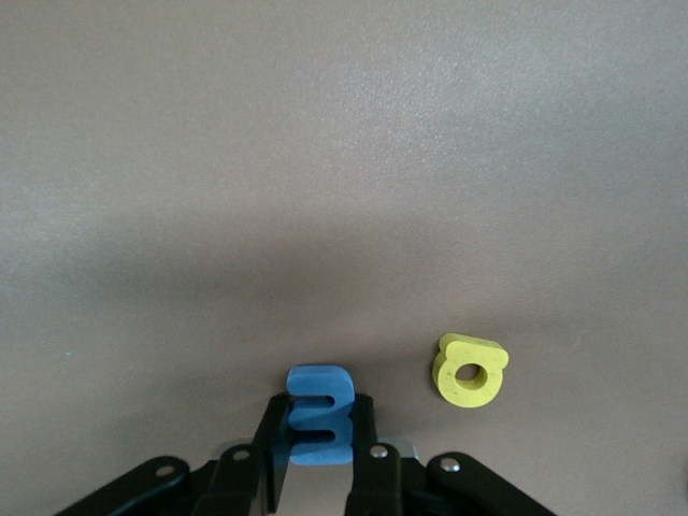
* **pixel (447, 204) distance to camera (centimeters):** 14.6
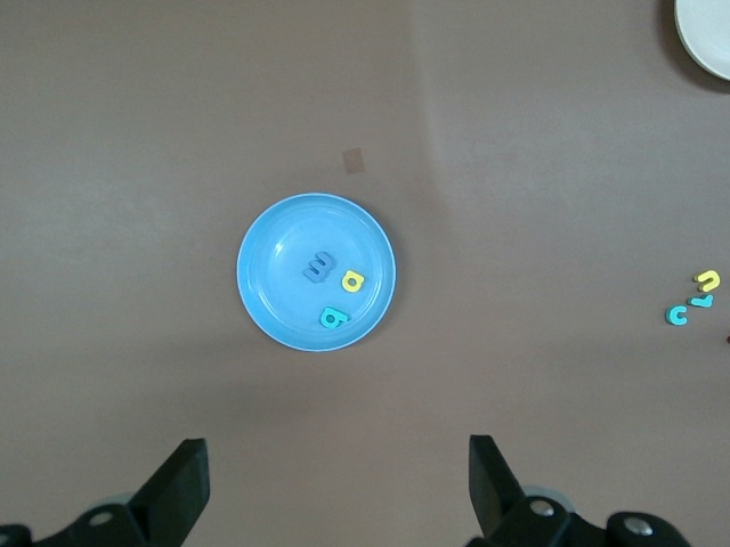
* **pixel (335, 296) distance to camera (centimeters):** 56.6
